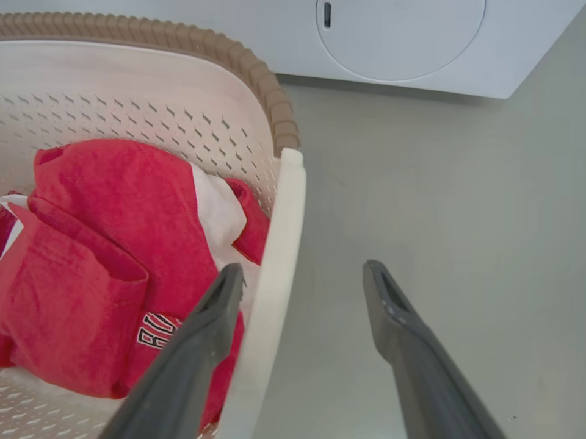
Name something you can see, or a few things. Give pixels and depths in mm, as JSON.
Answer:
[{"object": "white washing machine", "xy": [395, 43], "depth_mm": 182}]

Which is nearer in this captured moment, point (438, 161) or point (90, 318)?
point (90, 318)

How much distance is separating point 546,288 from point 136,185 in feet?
1.069

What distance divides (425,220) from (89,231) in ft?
0.840

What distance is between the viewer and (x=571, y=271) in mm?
239

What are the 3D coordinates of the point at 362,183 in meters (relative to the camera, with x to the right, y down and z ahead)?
(0.063, -0.032, 0.271)

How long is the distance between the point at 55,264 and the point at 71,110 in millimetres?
105

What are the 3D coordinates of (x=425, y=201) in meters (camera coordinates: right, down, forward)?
(0.117, -0.016, 0.262)

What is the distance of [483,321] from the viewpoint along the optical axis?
239 mm

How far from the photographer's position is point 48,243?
0.186 m

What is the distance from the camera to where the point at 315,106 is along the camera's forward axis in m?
0.284

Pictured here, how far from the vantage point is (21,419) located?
0.182 meters

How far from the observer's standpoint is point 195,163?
20.3 cm

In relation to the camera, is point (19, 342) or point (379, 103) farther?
point (379, 103)

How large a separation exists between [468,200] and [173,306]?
251 mm

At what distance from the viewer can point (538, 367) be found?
0.747 ft

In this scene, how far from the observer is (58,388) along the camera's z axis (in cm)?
20.7
